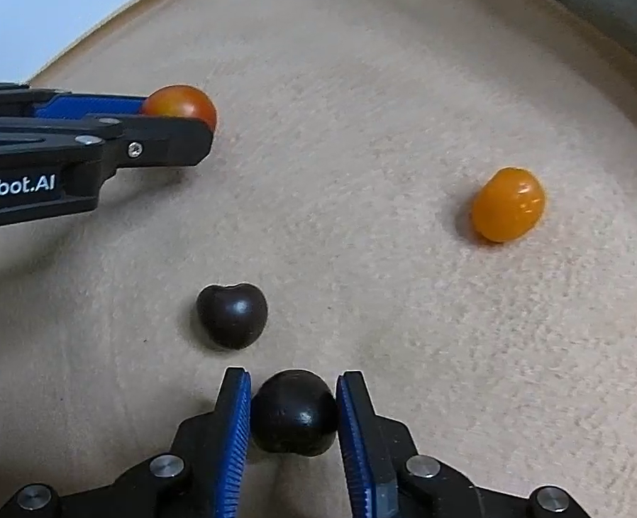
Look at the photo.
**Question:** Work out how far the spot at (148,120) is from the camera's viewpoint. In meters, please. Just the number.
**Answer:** 0.127

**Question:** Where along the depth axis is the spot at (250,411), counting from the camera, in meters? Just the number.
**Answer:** 0.110

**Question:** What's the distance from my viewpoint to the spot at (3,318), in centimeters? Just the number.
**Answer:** 16.3

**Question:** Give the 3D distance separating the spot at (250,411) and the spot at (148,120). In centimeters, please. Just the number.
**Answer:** 9.4

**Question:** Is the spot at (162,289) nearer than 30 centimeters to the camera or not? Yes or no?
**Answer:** yes

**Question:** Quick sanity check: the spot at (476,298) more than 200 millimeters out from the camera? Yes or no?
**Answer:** no

